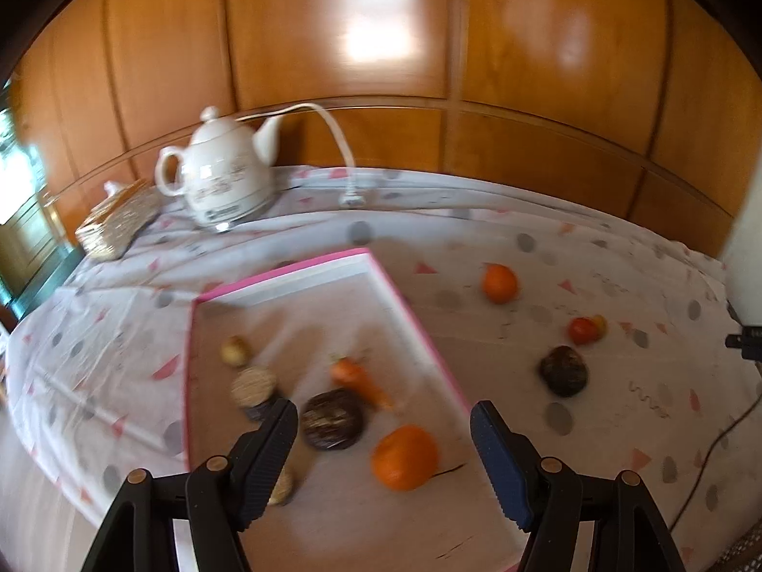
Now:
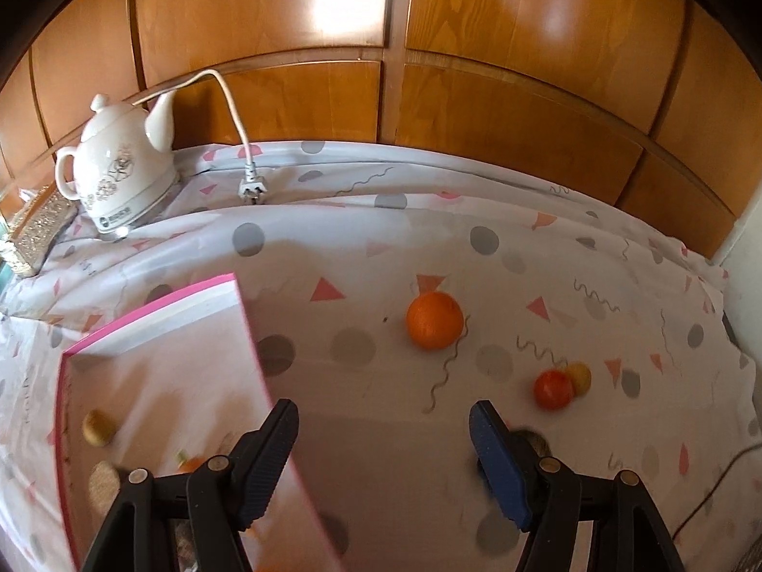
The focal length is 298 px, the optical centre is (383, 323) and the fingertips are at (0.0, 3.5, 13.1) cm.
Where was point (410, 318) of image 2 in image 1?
[486, 282]
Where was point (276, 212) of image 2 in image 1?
[380, 216]
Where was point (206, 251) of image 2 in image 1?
[325, 239]
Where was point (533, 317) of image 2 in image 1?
[563, 291]
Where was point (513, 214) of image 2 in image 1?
[546, 225]
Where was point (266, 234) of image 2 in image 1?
[375, 230]
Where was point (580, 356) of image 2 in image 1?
[599, 317]
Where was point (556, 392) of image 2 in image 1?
[585, 330]
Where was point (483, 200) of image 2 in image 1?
[524, 214]
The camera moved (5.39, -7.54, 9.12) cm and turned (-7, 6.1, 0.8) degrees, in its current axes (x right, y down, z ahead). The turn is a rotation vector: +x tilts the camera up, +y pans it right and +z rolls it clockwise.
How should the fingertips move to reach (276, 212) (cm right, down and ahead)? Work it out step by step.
Match in image 1: (380, 216)
Lens distortion: too large to triangulate
Depth ≈ 24.0 cm
Right of the camera ≈ -9.5 cm
Down from the camera ≈ -9.9 cm
Offset = (right, down, depth) - fingertips = (-9.5, -9.9, 24.0) - (0.0, 3.5, 13.1) = (-9.5, -13.4, 10.9) cm
Between the fingers? no
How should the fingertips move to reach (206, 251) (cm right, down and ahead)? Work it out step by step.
Match in image 1: (325, 239)
Lens distortion: too large to triangulate
Depth ≈ 23.1 cm
Right of the camera ≈ -16.1 cm
Down from the camera ≈ -6.6 cm
Offset = (right, down, depth) - fingertips = (-16.1, -6.6, 23.1) - (0.0, 3.5, 13.1) = (-16.1, -10.1, 10.0) cm
Between the fingers? no
